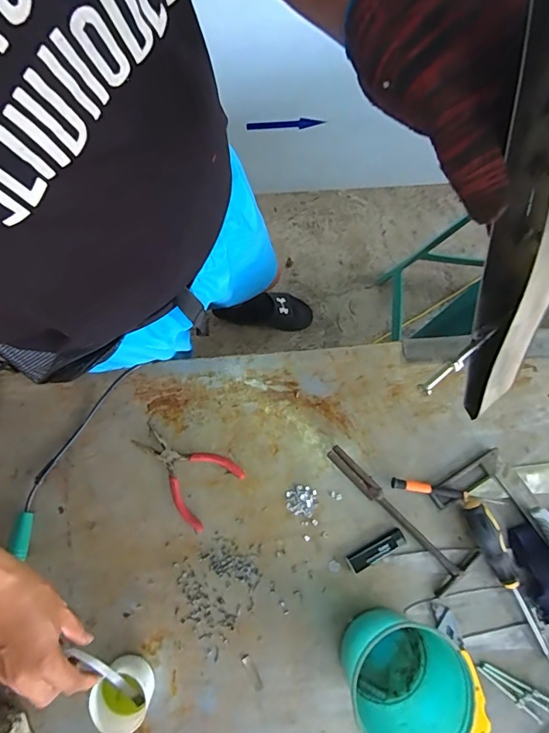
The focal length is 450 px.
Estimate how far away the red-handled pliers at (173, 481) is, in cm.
60.7
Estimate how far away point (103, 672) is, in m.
0.506
